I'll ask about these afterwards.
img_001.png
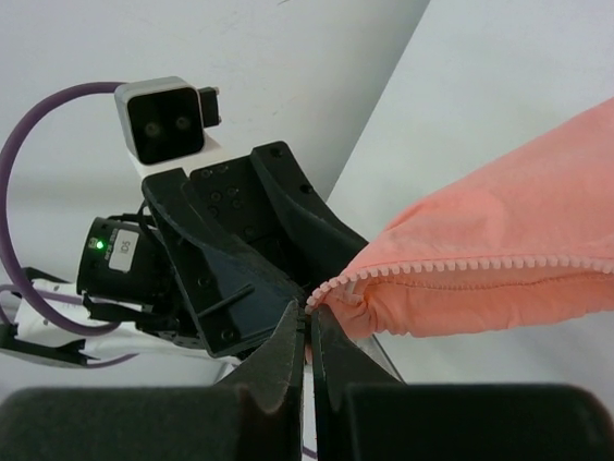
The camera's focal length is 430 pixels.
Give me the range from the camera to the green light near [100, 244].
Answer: Roughly 11.1 inches
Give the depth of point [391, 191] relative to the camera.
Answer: Roughly 23.8 inches
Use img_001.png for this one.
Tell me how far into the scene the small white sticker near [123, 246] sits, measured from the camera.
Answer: Roughly 11.2 inches
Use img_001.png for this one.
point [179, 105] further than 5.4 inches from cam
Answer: Yep
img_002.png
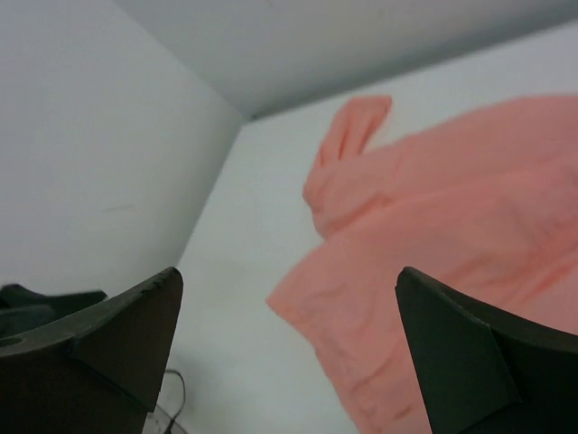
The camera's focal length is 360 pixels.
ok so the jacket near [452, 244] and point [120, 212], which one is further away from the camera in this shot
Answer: Point [120, 212]
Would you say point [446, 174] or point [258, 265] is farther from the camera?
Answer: Point [258, 265]
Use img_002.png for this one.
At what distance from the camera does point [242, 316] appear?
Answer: Roughly 25.3 inches
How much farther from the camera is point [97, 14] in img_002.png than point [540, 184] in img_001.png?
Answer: 23.7 inches
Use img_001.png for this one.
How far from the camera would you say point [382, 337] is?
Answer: Roughly 20.9 inches
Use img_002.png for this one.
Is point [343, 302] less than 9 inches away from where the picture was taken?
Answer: Nope
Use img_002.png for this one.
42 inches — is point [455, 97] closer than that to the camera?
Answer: Yep
